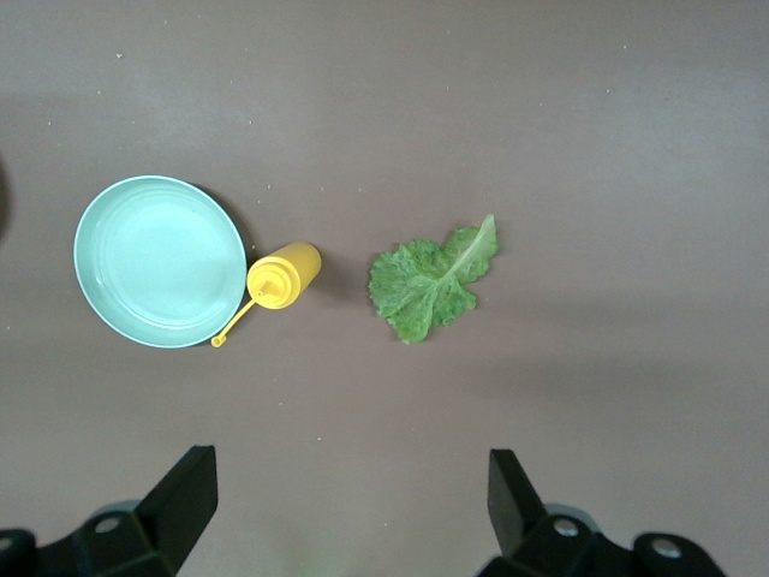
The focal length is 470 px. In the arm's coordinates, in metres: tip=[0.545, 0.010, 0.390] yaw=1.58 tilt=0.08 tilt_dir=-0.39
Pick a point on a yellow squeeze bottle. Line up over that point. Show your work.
Yellow squeeze bottle: pixel (279, 277)
Going straight down, the gripper lands at: (384, 281)
Error right in the picture: about -0.086 m
Error up in the picture: about 0.028 m
Picture right, in the arm's axes = (cos(yaw), sin(yaw)) = (cos(1.58), sin(1.58)) = (-0.009, 1.000)
Picture up, in the arm's axes = (-sin(yaw), cos(yaw)) = (-1.000, -0.009)
Move = error right * picture right + error up * picture up = -0.086 * (-0.009, 1.000) + 0.028 * (-1.000, -0.009) = (-0.027, -0.086) m
New position = tip + move = (0.545, 0.010) + (-0.027, -0.086) = (0.518, -0.076) m
Distance to move = sqrt((-0.027)^2 + (-0.086)^2) = 0.090 m
Lined up before moving (within 0.02 m)? 0.090 >= 0.02, so no
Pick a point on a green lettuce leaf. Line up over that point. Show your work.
Green lettuce leaf: pixel (417, 291)
Going straight down, the gripper lands at: (384, 281)
Error right in the picture: about 0.038 m
Error up in the picture: about -0.011 m
Picture right, in the arm's axes = (cos(yaw), sin(yaw)) = (cos(1.58), sin(1.58)) = (-0.009, 1.000)
Picture up, in the arm's axes = (-sin(yaw), cos(yaw)) = (-1.000, -0.009)
Move = error right * picture right + error up * picture up = 0.038 * (-0.009, 1.000) + (-0.011) * (-1.000, -0.009) = (0.011, 0.038) m
New position = tip + move = (0.545, 0.010) + (0.011, 0.038) = (0.556, 0.048) m
Distance to move = sqrt(0.011^2 + 0.038^2) = 0.040 m
Lined up before moving (within 0.02 m)? 0.040 >= 0.02, so no
